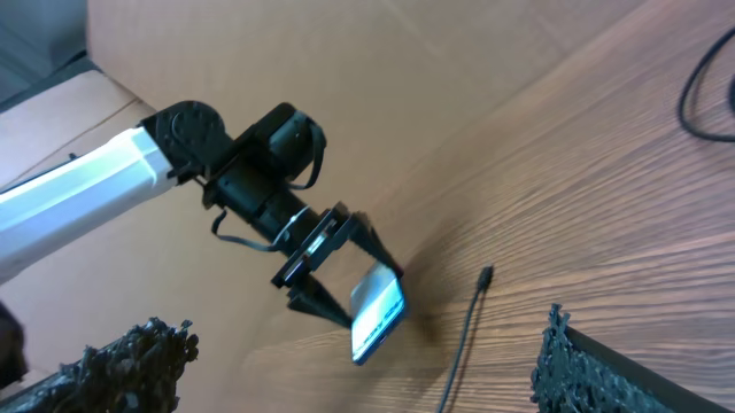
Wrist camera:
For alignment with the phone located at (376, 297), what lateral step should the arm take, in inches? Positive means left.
-0.4
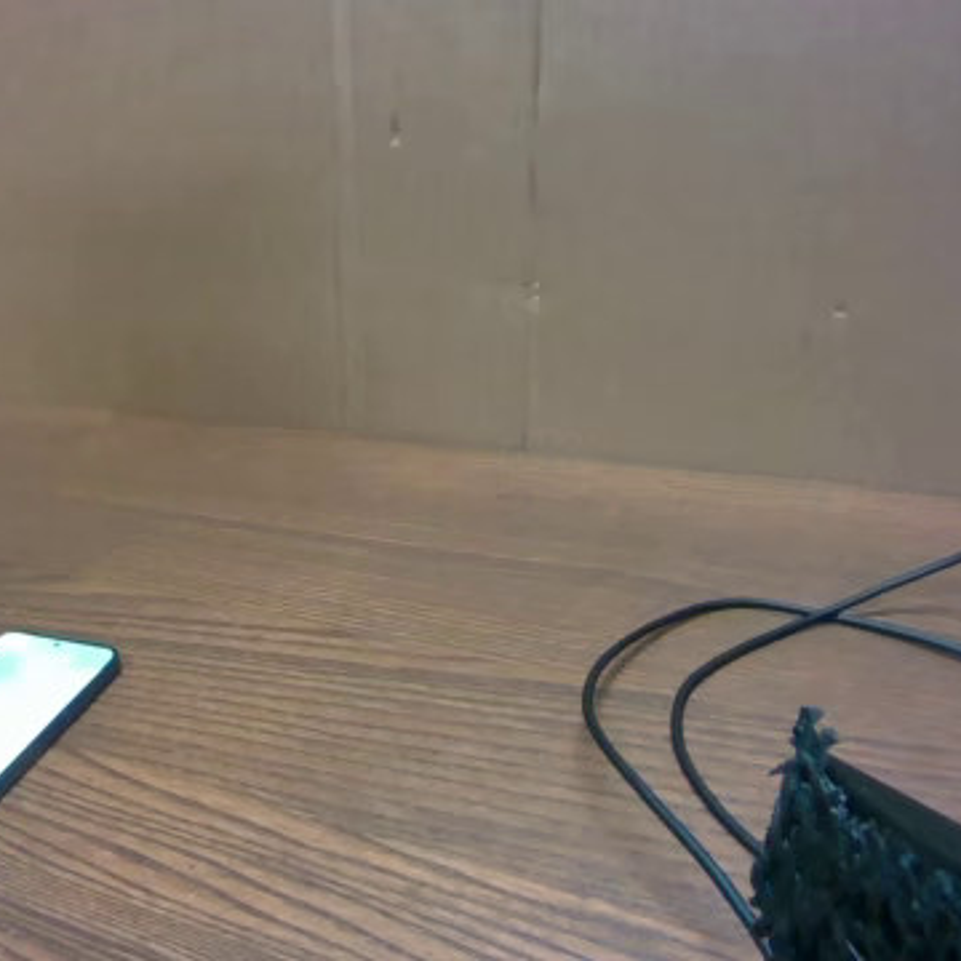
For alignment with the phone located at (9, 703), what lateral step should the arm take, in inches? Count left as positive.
6.5
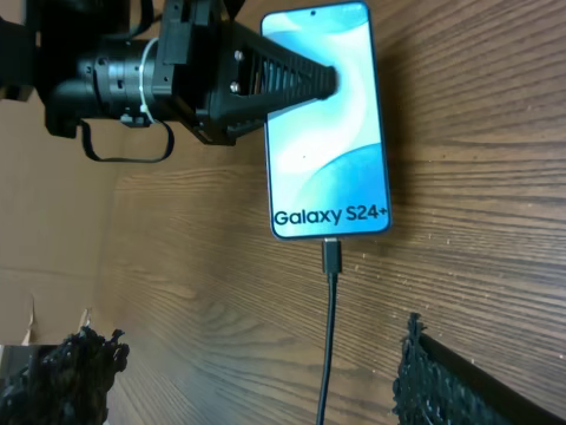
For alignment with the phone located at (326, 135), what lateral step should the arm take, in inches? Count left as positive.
-1.6
